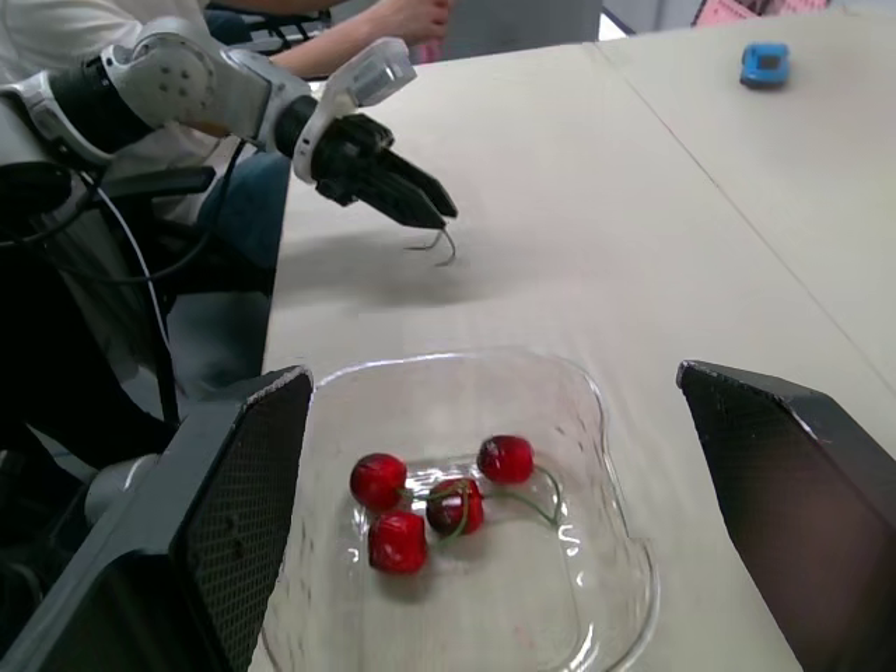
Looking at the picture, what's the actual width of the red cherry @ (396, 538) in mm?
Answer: 28 millimetres.
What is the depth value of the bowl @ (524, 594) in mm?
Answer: 265 millimetres.
